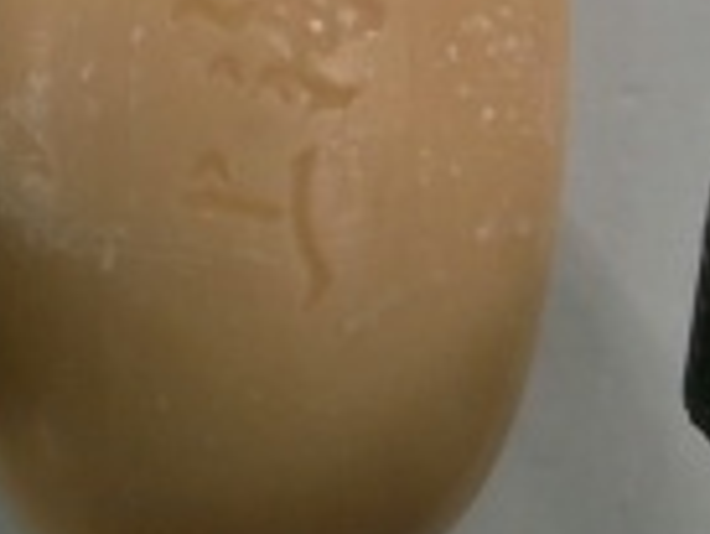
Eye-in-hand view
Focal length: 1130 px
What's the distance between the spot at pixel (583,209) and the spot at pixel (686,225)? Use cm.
1.2
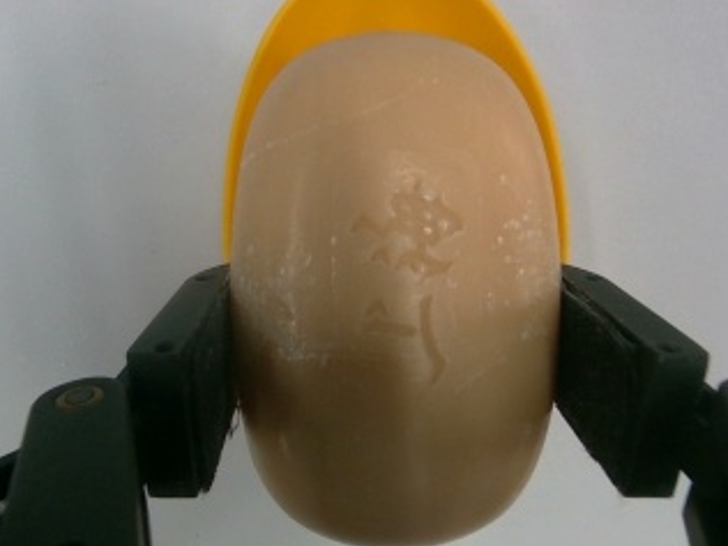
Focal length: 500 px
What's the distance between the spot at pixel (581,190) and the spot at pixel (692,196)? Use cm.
3.7
